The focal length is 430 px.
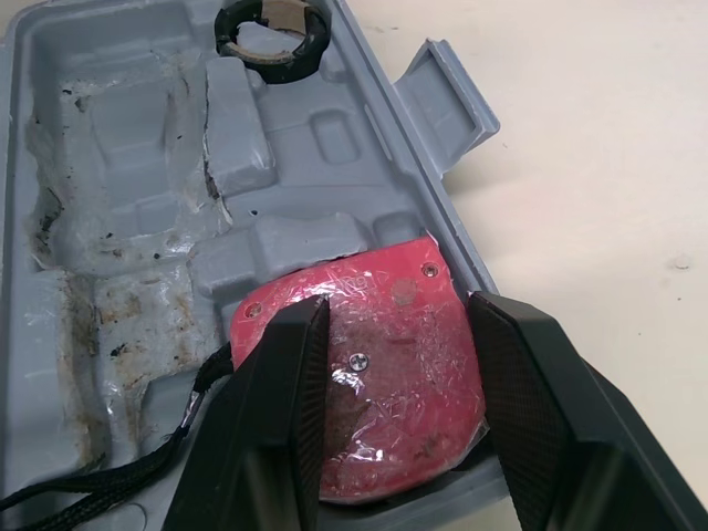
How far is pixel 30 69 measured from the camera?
143mm

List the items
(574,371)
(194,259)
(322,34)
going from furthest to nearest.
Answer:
(322,34) > (194,259) > (574,371)

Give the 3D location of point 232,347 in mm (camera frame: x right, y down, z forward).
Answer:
(-27, 18, 97)

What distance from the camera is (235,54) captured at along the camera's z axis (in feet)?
0.520

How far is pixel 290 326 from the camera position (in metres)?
0.079

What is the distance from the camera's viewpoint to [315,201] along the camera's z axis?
138 mm

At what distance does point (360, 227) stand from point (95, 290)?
0.248 feet

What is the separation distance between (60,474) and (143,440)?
0.019 m

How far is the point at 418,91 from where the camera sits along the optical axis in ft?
0.447

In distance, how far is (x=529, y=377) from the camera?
6.7cm

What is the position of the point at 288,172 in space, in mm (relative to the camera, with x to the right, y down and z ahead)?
(-22, -31, 145)

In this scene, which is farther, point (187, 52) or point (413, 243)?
point (187, 52)

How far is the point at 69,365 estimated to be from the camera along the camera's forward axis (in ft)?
0.338

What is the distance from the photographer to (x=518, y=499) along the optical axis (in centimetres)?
7.2

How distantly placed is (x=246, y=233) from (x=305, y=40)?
0.087 m

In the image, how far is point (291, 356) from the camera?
0.232ft

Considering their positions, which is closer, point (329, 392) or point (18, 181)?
point (329, 392)

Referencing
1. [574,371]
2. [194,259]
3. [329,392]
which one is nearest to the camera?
[574,371]

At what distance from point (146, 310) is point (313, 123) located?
84mm

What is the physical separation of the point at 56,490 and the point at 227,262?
0.204 feet

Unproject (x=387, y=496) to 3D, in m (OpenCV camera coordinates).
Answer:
(0.007, 0.047, 0.089)

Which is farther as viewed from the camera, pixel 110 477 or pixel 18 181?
pixel 18 181

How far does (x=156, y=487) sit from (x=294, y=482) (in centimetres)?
6.1
